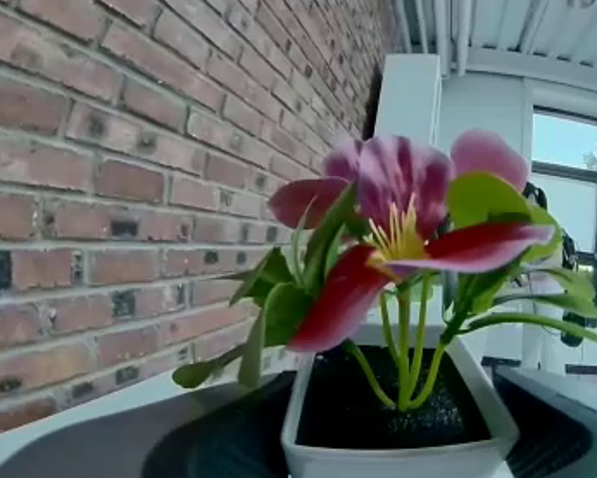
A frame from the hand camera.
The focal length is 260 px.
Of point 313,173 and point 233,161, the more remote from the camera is point 313,173.
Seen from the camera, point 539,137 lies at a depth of 171.2 cm.
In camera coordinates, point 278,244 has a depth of 72.5 cm.
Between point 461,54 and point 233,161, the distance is 208.1 cm.
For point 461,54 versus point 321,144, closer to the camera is point 321,144.
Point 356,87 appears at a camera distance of 101.0 cm.
